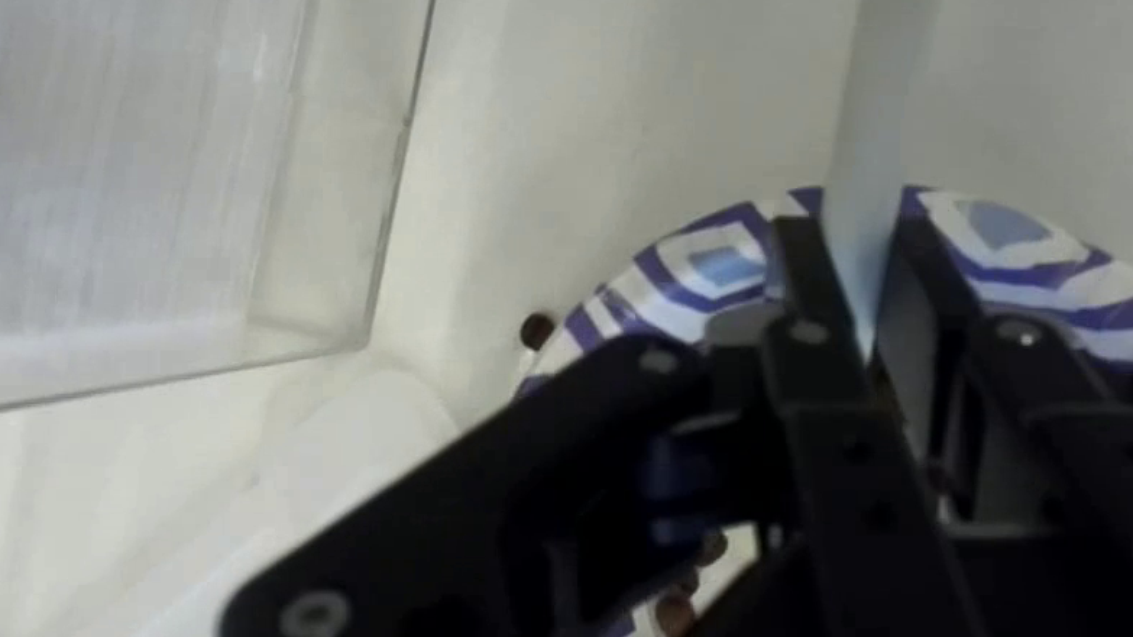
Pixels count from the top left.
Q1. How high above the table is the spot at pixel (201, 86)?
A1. About 44 mm

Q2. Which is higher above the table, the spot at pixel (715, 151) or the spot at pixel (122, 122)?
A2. The spot at pixel (122, 122)

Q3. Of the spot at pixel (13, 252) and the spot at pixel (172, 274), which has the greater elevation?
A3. The spot at pixel (13, 252)

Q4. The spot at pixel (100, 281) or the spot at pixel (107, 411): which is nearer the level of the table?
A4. The spot at pixel (107, 411)

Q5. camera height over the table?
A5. About 238 mm

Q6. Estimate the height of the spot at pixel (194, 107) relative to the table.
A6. About 45 mm

